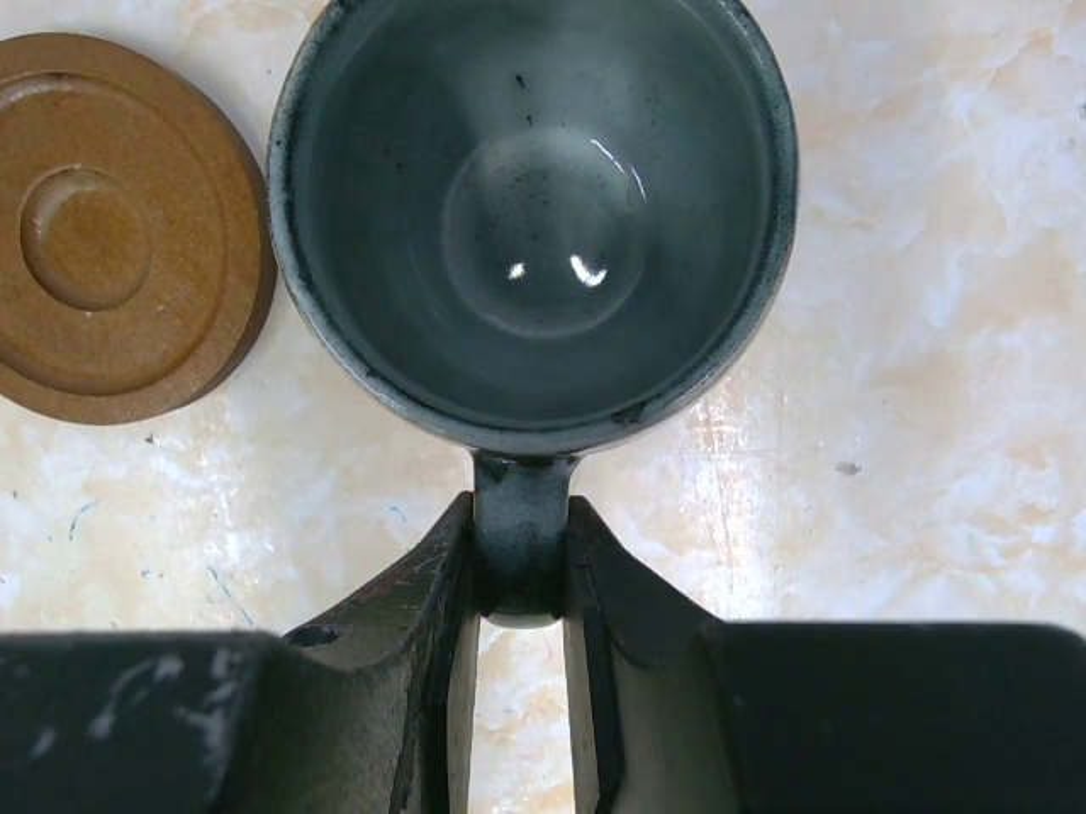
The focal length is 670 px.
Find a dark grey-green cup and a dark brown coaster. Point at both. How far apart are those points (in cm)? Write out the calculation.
Dark grey-green cup: pixel (533, 195), depth ≈ 13.1 cm
Dark brown coaster: pixel (138, 267), depth ≈ 19.5 cm
Gap across the image ≈ 11.8 cm
Depth gap = 19.5 - 13.1 = 6.4 cm
Straight-line distance = √(gap across the image² + depth gap²) = √(11.8² + 6.4²) = 13.4 cm
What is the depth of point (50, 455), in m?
0.214
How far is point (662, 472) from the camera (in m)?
0.204
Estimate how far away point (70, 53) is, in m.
0.180
